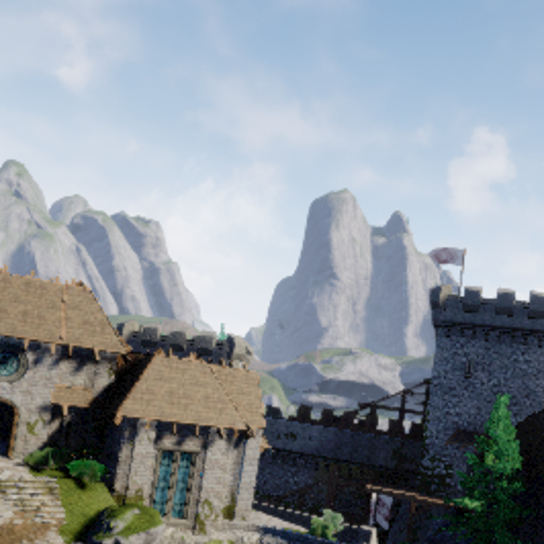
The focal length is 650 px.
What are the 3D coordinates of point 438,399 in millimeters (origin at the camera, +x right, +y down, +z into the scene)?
(13783, 10857, 53426)

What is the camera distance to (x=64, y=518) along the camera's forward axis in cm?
2737

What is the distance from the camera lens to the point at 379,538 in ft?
179

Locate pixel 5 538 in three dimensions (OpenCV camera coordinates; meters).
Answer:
(-10.60, 10.68, 24.72)

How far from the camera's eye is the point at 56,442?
32.4 metres

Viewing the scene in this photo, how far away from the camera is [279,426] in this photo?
190 feet

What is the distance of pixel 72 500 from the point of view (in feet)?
94.0

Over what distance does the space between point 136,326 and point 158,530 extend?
36120 millimetres

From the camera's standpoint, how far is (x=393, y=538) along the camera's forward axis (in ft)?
167

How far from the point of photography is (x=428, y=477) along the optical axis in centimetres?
5227

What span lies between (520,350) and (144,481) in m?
34.0

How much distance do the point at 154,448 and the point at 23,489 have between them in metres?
6.47

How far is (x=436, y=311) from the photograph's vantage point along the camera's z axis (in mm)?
54681

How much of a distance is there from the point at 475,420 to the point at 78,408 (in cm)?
3307

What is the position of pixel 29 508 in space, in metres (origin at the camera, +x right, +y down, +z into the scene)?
(-10.39, 10.23, 26.88)

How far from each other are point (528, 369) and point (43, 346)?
1481 inches

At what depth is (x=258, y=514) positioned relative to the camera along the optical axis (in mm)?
41196

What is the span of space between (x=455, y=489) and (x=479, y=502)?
2017 centimetres
